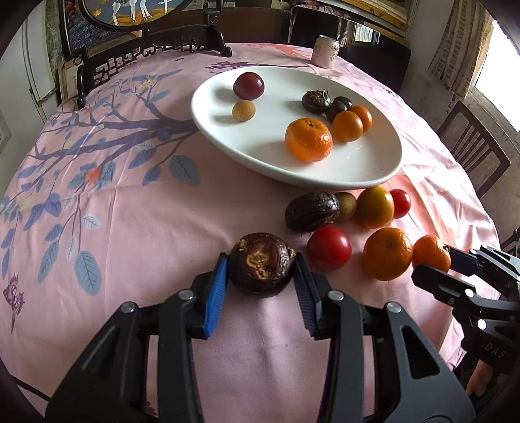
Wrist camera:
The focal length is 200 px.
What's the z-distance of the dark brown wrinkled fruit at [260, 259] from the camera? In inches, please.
4.3 in.

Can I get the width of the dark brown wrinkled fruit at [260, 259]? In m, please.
0.035 m.

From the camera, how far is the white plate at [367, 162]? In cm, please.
19.7 cm.

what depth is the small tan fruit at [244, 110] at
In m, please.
0.195 m.

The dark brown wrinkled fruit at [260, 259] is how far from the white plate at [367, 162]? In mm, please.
168 mm.

